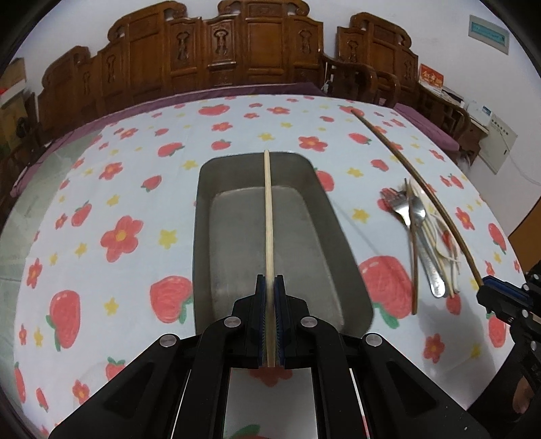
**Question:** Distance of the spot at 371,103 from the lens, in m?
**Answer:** The depth is 0.644m.

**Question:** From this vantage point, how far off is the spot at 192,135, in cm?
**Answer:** Its depth is about 36.3cm.

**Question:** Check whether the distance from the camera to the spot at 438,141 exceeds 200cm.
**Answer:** no

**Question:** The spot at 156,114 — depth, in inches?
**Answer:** 18.0in.

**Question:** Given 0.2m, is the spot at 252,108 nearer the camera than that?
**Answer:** no

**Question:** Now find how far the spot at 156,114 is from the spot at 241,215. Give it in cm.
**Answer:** Looks like 47.6cm.

